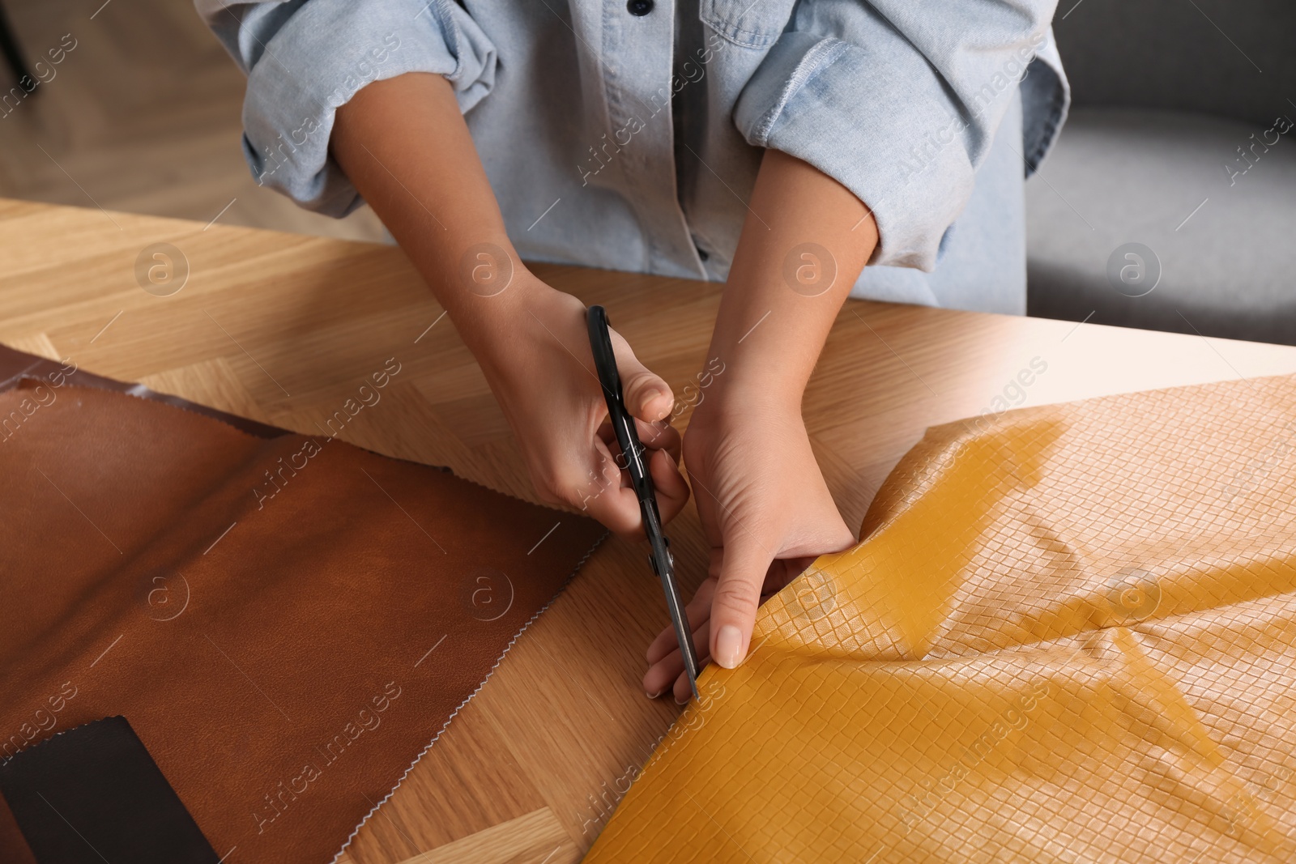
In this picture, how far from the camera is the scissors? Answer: Approx. 599 mm.
